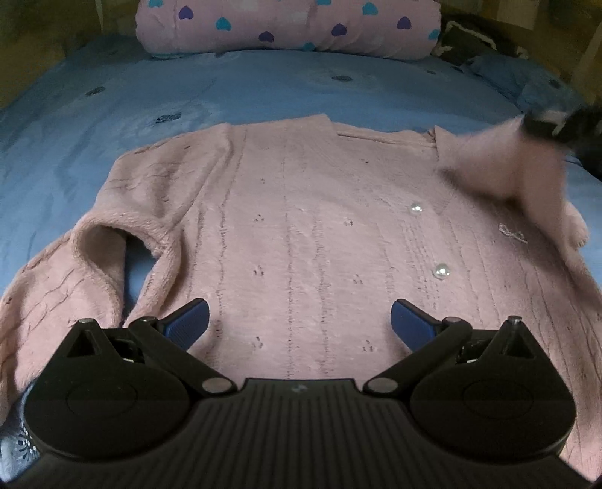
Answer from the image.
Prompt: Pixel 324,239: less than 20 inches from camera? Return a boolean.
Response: true

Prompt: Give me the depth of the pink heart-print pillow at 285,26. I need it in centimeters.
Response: 58.2 centimeters

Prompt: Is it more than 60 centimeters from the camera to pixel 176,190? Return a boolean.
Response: false

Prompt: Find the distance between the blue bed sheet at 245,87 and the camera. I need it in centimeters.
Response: 45.7 centimeters

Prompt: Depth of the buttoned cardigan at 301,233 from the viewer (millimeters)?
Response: 220 millimeters

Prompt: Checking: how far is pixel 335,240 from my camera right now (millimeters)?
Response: 217 millimeters

